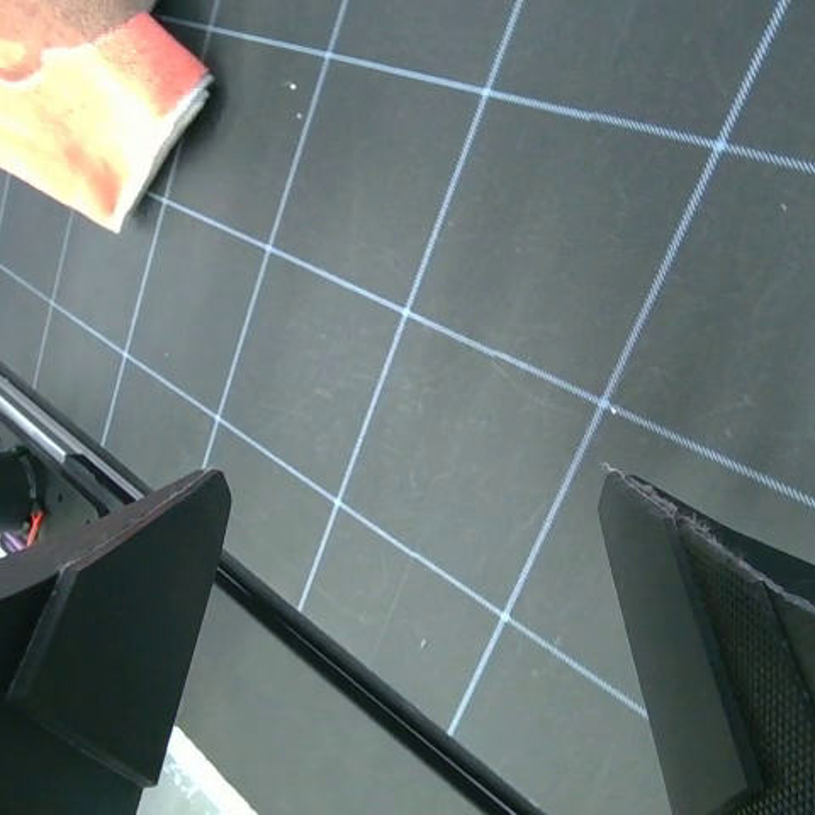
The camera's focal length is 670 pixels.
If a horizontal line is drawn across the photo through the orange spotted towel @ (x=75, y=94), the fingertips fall below it.
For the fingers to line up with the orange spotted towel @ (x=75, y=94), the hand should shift 19.7 cm left.
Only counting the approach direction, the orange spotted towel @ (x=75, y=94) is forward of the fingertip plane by 29.5 cm.
